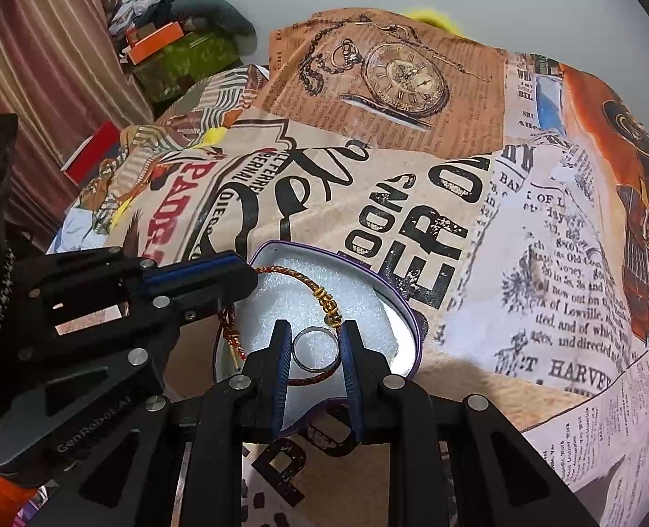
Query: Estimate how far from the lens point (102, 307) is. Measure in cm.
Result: 9.9 cm
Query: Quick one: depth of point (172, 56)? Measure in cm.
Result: 88.4 cm
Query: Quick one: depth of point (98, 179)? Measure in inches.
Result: 23.6 in
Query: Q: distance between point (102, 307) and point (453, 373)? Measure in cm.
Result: 17.9 cm
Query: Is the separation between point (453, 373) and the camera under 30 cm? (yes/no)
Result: yes
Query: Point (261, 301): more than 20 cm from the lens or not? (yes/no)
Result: no
